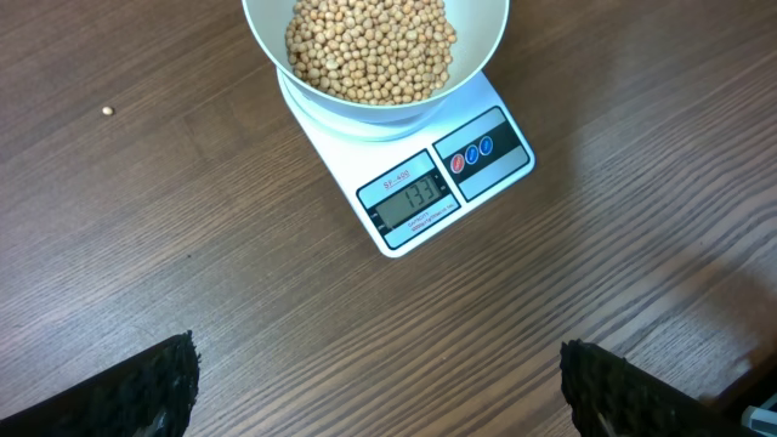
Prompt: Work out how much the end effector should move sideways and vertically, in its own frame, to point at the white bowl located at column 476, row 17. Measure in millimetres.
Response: 62 millimeters to the right and 78 millimeters up

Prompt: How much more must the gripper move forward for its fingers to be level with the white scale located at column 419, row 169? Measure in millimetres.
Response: 229 millimeters

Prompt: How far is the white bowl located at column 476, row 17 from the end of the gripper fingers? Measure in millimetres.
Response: 263 millimeters

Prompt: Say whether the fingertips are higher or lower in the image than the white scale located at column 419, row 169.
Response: lower

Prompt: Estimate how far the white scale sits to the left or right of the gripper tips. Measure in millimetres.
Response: 24 millimeters to the right

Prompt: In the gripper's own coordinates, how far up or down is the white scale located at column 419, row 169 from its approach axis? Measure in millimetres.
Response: 30 millimeters down

